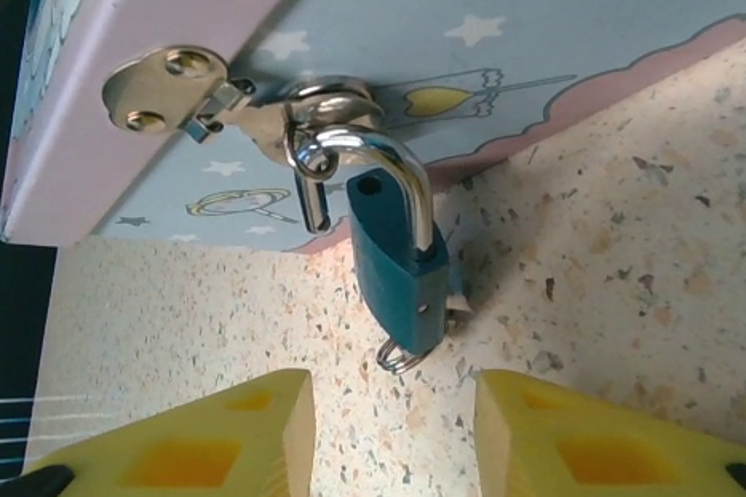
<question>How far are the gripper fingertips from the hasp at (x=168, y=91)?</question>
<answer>approx. 5.5cm</answer>
